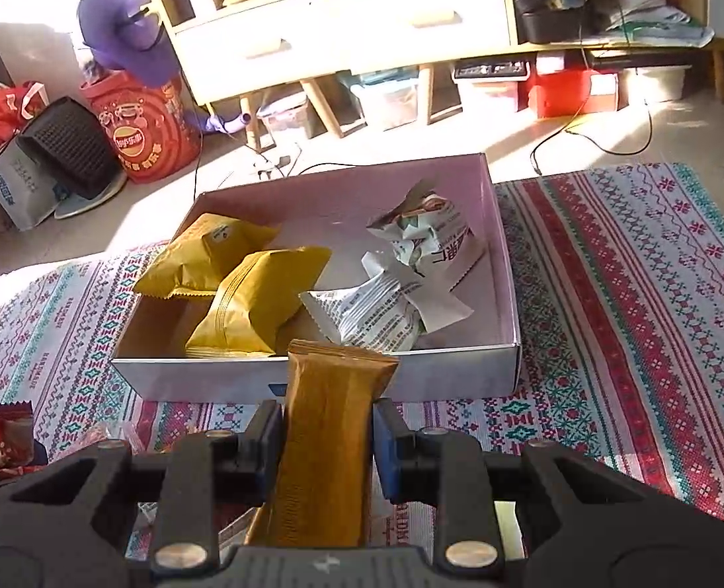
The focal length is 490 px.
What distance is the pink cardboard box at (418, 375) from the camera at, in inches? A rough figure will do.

10 inches, roughly.

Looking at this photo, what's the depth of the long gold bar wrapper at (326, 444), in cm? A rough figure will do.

Around 12 centimeters.

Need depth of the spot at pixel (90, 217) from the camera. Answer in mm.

It's 1240 millimeters away.

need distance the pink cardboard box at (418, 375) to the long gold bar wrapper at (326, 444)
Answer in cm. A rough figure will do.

Just about 14 centimeters.

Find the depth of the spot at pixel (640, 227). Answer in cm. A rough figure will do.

About 34 centimeters from the camera.

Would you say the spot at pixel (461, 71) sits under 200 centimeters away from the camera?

Yes.

